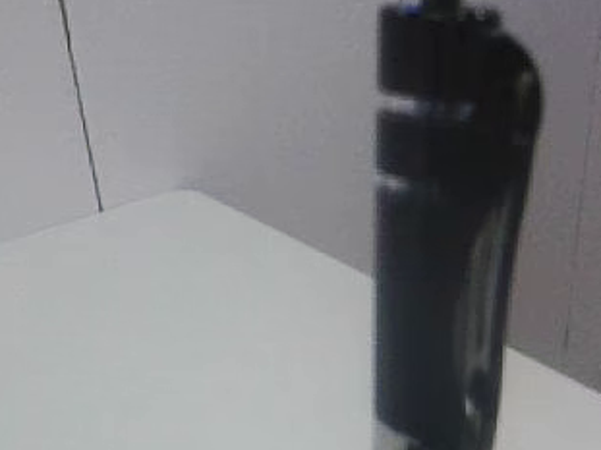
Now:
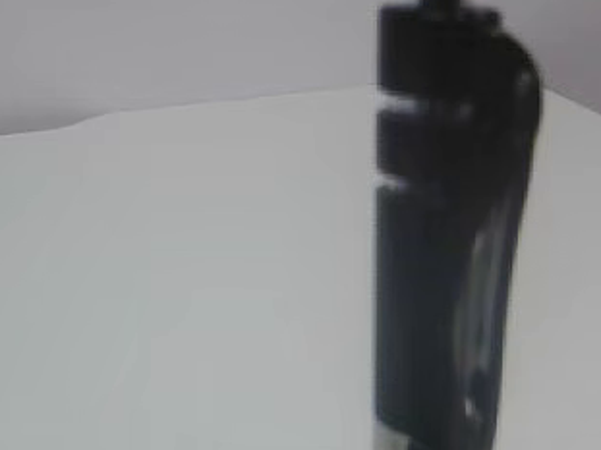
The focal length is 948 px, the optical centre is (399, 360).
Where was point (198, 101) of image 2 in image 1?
out of view
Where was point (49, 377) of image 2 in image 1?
out of view
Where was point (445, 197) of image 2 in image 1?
moved
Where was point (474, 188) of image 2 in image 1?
moved
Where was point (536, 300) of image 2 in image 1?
out of view
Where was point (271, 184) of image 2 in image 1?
out of view
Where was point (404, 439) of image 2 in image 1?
moved
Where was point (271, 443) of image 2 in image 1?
out of view
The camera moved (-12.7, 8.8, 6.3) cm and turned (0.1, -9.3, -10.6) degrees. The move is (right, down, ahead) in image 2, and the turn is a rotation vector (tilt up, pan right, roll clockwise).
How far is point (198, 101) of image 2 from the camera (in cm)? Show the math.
In image 1: out of view, so can't triangulate
Depth ≈ 81.1 cm
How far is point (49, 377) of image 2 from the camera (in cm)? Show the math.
In image 1: out of view, so can't triangulate
Depth ≈ 46.2 cm
